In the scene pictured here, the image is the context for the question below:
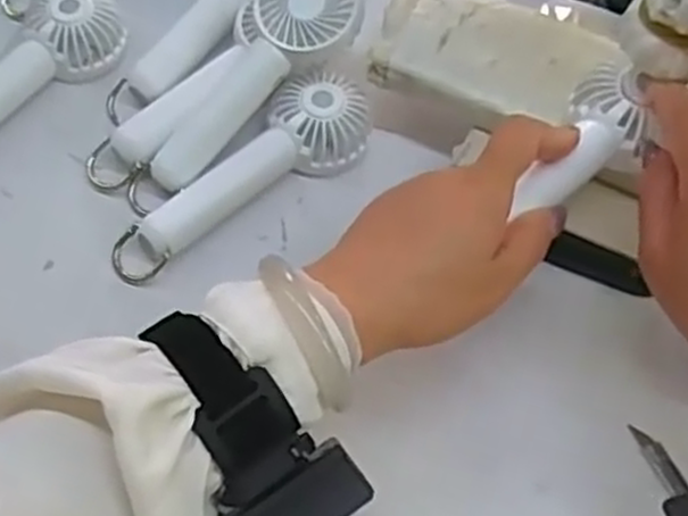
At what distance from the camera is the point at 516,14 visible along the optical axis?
47.9cm

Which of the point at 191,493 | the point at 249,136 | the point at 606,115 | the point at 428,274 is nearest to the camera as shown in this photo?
the point at 191,493

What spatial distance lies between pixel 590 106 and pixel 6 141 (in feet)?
1.013

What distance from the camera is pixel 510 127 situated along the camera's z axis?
0.385 meters

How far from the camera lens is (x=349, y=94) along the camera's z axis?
470mm

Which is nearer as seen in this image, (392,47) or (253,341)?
(253,341)

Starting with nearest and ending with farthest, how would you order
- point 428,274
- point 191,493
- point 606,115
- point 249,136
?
point 191,493
point 428,274
point 606,115
point 249,136

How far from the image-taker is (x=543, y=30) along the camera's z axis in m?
0.474

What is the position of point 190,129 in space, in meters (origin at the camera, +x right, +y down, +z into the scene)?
(-0.082, -0.069, 0.451)

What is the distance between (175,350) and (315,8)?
21.3cm

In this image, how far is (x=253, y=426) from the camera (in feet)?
1.053

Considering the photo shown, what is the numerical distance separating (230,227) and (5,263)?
11.9cm

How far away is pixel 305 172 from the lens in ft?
1.543

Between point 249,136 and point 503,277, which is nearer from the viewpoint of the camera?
point 503,277

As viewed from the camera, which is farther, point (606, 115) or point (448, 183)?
point (606, 115)

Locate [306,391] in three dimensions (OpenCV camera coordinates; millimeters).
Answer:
(-15, 52, 331)

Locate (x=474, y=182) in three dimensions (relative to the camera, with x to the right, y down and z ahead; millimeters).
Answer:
(56, -33, 376)

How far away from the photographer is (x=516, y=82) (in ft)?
1.491

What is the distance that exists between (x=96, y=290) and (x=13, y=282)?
0.140ft

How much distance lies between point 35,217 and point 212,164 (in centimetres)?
9.9

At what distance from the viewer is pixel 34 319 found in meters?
0.419

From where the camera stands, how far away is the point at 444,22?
1.539 ft

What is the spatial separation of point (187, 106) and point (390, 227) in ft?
0.510
